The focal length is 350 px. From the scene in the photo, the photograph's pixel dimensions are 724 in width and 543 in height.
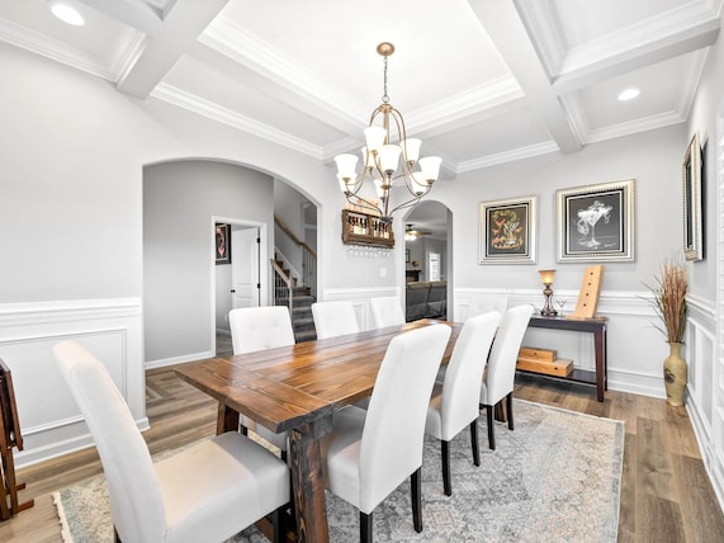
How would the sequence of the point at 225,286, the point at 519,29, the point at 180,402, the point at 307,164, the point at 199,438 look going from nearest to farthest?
the point at 519,29 < the point at 199,438 < the point at 180,402 < the point at 307,164 < the point at 225,286

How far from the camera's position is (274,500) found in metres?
1.29

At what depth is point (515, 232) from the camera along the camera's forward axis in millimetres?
3978

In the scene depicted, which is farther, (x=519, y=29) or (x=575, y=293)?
(x=575, y=293)

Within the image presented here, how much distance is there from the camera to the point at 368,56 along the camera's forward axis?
2.31 meters

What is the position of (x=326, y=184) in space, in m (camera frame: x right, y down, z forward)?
(-0.41, -1.01, 4.13)

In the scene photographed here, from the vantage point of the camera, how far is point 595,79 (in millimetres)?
2209

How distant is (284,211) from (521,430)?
21.6ft

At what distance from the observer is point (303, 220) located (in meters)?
7.86

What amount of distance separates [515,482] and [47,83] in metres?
3.64

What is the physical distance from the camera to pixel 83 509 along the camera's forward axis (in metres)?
1.76

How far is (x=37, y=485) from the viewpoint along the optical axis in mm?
1997

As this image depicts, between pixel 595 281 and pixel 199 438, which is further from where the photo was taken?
pixel 595 281

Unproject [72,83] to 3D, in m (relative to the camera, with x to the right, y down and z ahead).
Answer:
(-1.88, -1.23, 2.36)

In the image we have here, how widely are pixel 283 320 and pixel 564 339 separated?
299 centimetres

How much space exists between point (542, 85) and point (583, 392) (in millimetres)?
2729

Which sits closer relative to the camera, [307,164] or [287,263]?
[307,164]

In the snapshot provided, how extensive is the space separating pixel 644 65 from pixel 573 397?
8.63 ft

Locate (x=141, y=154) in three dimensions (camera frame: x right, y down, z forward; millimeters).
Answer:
(-1615, -862, 2652)

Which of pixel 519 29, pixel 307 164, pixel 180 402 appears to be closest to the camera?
pixel 519 29

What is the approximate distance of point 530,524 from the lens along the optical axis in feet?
5.13

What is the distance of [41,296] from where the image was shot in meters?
2.25

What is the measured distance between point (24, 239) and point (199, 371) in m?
1.48
